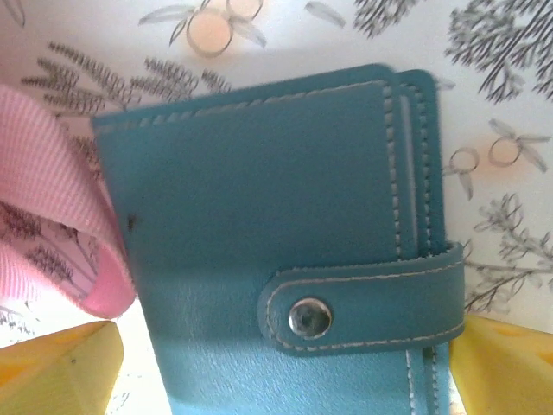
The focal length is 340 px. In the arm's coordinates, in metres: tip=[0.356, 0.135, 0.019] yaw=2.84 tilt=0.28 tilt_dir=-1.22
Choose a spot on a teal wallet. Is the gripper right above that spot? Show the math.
Teal wallet: at (298, 276)
Where the gripper would land: (283, 335)
Error right in the picture ≈ 0.005 m
Error up in the picture ≈ 0.024 m
Picture right, in the arm's axes = (cos(yaw), sin(yaw)) = (cos(2.84), sin(2.84)) = (-0.955, 0.297)
Picture up, in the arm's axes = (-sin(yaw), cos(yaw)) = (-0.297, -0.955)
Move = error right × picture right + error up × picture up = 0.005 × (-0.955, 0.297) + 0.024 × (-0.297, -0.955) = (-0.012, -0.021) m
New position = tip + move = (0.356, 0.135) + (-0.012, -0.021) = (0.344, 0.114) m
Distance to move = √((-0.012)² + (-0.021)²) = 0.024 m
Lined up (within 0.02 m)? 0.024 ≥ 0.02, so no
